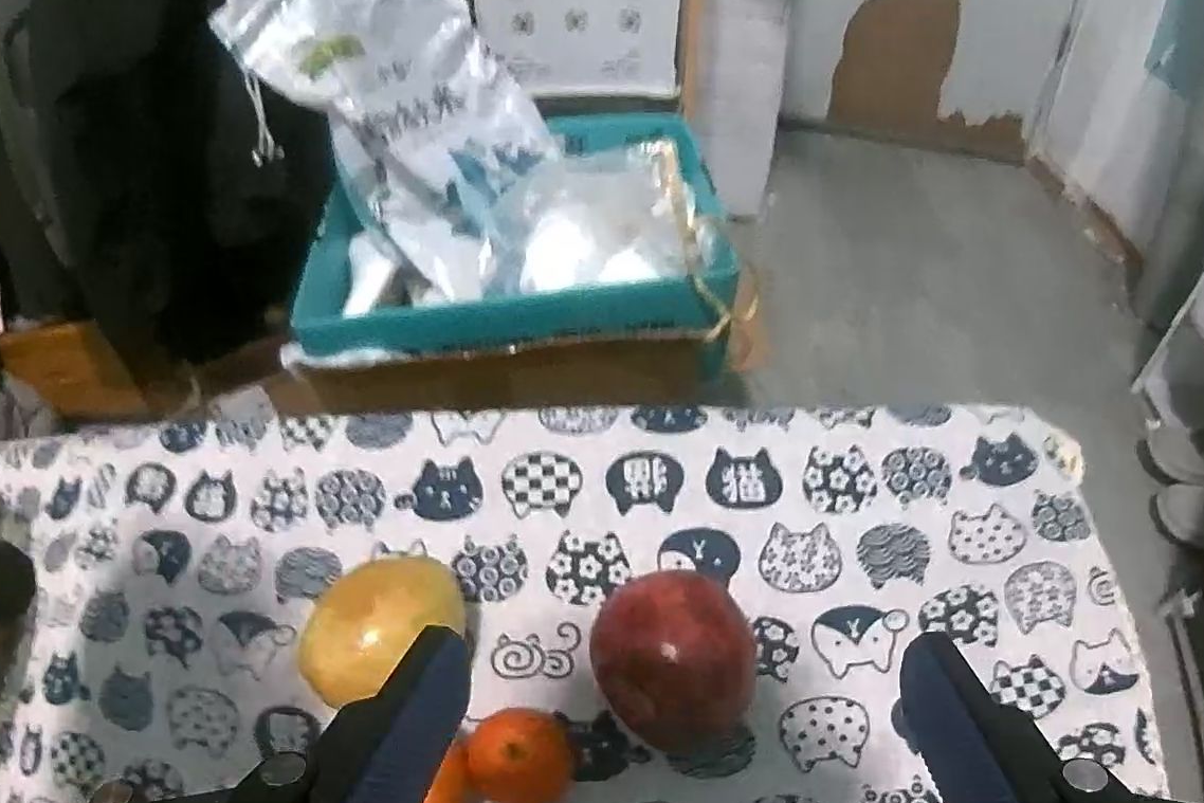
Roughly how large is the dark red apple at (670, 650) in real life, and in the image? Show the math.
Physical span ~ 7.2 cm
Endpoints: (630, 582), (722, 738)
Span in the image = sqrt((722 - 630)**2 + (738 - 582)**2) = 181 px
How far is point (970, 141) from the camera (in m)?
1.459
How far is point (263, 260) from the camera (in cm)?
60.5
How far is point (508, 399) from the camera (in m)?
0.529
